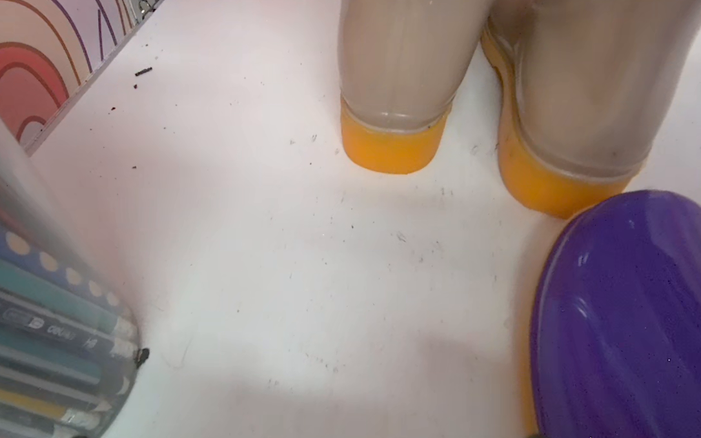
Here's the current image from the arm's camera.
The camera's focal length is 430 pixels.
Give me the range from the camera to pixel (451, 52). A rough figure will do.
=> 20 centimeters
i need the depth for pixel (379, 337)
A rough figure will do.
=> 19 centimeters
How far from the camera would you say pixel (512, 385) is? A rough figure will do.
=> 18 centimeters
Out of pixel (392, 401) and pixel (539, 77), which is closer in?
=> Pixel (392, 401)
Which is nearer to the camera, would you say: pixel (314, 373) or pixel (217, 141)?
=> Pixel (314, 373)
